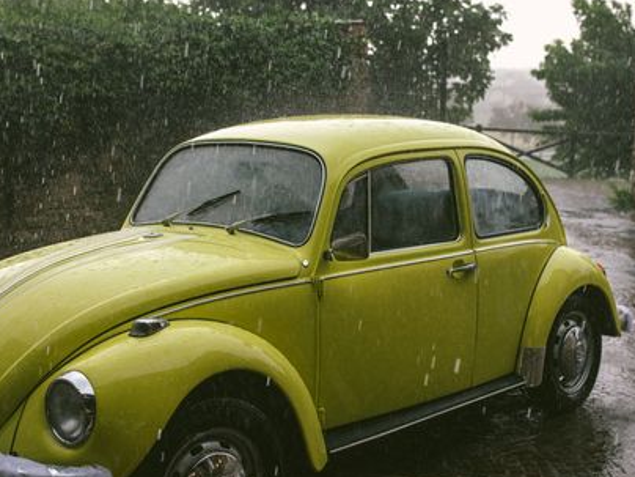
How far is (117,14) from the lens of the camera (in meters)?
14.9

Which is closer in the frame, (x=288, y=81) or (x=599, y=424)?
(x=599, y=424)

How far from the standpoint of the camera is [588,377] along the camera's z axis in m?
6.23

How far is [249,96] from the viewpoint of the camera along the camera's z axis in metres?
14.8

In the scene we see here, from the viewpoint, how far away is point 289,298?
438cm

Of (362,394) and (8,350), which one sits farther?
(362,394)

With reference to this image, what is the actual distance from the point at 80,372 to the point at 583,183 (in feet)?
66.9

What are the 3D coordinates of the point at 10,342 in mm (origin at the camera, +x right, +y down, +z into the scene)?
(-1238, 418, 3887)

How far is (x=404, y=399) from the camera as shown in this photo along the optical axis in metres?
4.90

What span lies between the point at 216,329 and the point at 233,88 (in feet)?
35.7

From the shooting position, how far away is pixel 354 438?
15.0ft

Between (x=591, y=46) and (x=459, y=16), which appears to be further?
(x=591, y=46)

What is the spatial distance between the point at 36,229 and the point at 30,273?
851 centimetres

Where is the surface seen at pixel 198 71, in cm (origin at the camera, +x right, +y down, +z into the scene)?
(-171, -240, 1405)

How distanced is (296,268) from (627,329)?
3.07m

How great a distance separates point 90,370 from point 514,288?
9.08ft

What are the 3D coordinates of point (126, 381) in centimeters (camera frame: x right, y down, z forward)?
(-73, 54, 366)

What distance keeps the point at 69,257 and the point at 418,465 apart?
2.21 m

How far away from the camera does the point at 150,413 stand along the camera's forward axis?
12.0 feet

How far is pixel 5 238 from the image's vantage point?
12150 millimetres

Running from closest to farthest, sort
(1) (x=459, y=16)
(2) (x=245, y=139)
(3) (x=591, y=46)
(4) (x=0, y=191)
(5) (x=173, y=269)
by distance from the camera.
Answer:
(5) (x=173, y=269)
(2) (x=245, y=139)
(4) (x=0, y=191)
(1) (x=459, y=16)
(3) (x=591, y=46)

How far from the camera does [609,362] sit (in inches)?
291

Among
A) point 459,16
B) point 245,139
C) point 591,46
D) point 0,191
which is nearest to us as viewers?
point 245,139
